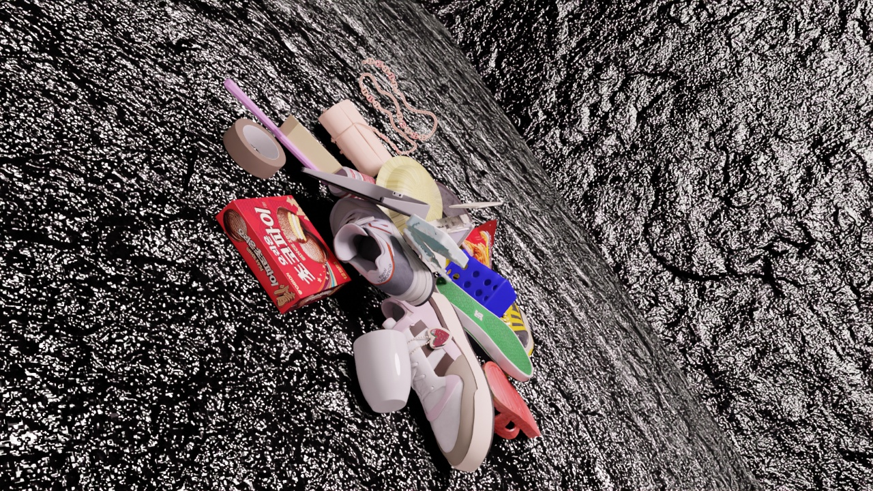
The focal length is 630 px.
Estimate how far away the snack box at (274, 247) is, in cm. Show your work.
Endpoints: (237, 199), (310, 303)
True size ≈ 17.1 cm
Size in the image = √((310 - 237)² + (303 - 199)²) = 127 px
Distance = focal length × true size / size in the image = 630 × 17.1 / 127 = 84.8 cm
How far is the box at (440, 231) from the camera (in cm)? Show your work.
Endpoints: (406, 226), (502, 203)
True size ≈ 17.7 cm
Size in the image = √((502 - 406)² + (226 - 203)²) = 99 px
Distance = focal length × true size / size in the image = 630 × 17.7 / 99 = 112.6 cm
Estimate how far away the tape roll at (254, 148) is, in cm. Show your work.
Endpoints: (230, 126), (276, 172)
True size ≈ 9.8 cm
Size in the image = √((276 - 230)² + (172 - 126)²) = 65 px
Distance = focal length × true size / size in the image = 630 × 9.8 / 65 = 95.0 cm
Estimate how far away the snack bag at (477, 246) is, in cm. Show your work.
Endpoints: (489, 220), (489, 267)
True size ≈ 10.1 cm
Size in the image = 267 - 220 = 47 px
Distance = focal length × true size / size in the image = 630 × 10.1 / 47 = 135.4 cm
